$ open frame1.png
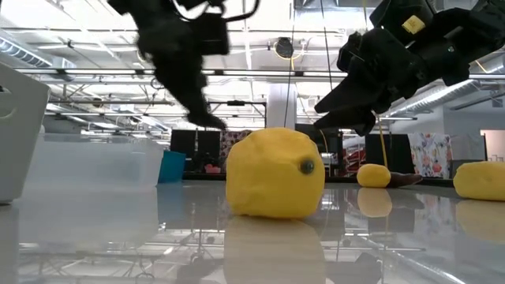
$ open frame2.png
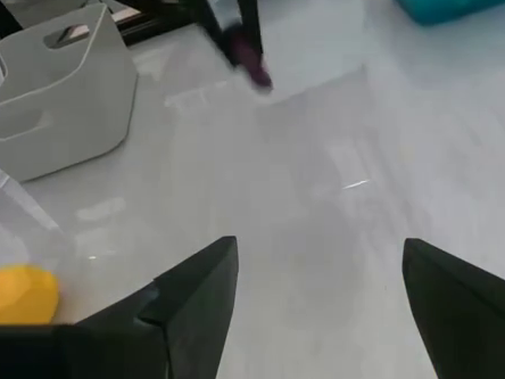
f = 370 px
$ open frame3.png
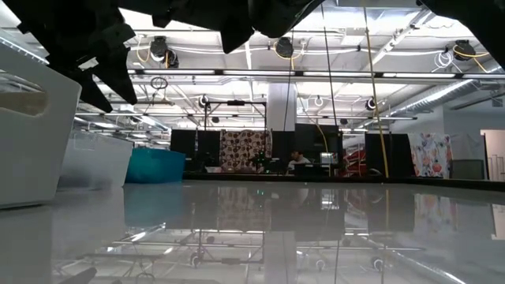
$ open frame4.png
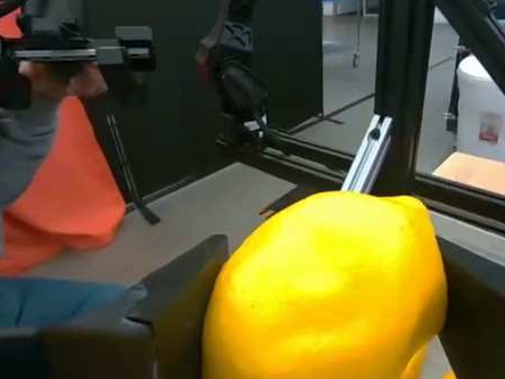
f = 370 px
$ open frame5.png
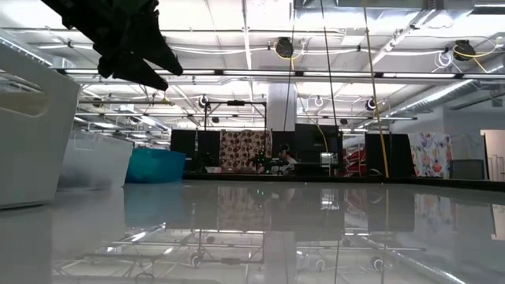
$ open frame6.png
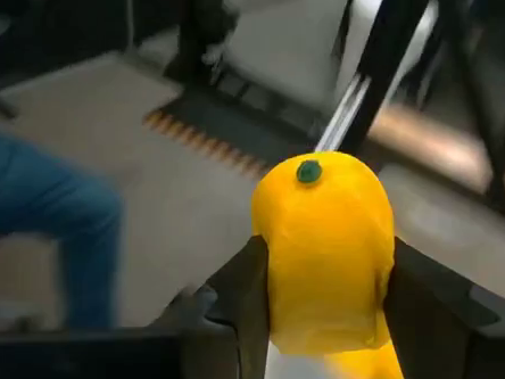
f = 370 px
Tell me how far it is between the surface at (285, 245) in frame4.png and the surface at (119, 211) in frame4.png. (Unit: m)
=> About 1.80 m.
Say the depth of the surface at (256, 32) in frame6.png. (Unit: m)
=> About 2.13 m.
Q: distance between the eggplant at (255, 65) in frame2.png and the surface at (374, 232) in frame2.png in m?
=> About 0.12 m.
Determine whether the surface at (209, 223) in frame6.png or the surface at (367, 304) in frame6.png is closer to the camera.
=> The surface at (367, 304) in frame6.png.
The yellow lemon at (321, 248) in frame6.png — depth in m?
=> About 0.09 m.
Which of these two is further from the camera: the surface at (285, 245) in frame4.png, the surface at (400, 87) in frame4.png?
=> The surface at (400, 87) in frame4.png.
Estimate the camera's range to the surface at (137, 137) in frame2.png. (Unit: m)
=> About 0.39 m.
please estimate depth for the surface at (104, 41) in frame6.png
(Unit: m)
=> About 2.01 m.
